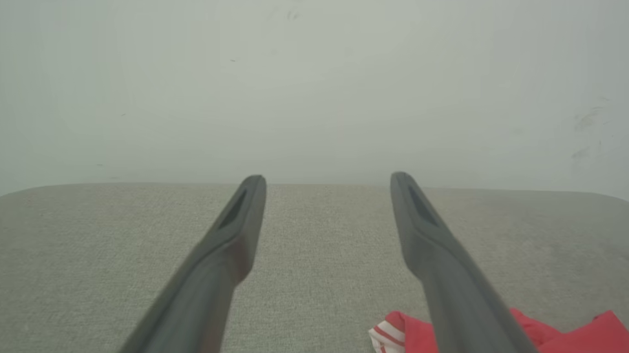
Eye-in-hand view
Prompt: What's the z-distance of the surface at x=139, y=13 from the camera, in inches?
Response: 22.0 in from the camera.

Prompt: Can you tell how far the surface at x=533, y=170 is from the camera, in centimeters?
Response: Its depth is about 76.1 cm.

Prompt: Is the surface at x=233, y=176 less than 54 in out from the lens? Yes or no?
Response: yes

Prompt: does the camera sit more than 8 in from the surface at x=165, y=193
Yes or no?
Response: yes

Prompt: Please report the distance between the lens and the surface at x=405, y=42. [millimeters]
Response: 602 mm from the camera.

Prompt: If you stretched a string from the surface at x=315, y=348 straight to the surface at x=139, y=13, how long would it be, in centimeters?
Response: About 60.3 cm, straight-line.

